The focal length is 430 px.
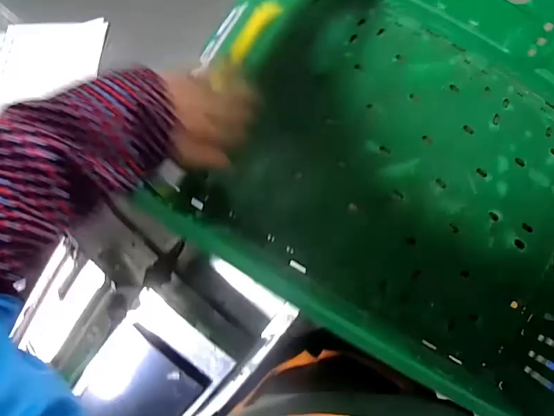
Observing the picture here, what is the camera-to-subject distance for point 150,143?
34.2 cm

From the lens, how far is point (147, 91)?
12.78 inches

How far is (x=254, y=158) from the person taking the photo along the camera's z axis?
1.884 feet

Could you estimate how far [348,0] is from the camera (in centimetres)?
56.7

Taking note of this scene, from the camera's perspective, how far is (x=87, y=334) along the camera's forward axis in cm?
49.9

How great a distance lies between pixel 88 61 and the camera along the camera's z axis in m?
0.656

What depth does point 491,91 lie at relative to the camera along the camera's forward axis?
534 millimetres

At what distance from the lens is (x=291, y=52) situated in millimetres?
582

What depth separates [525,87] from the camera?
1.730 feet
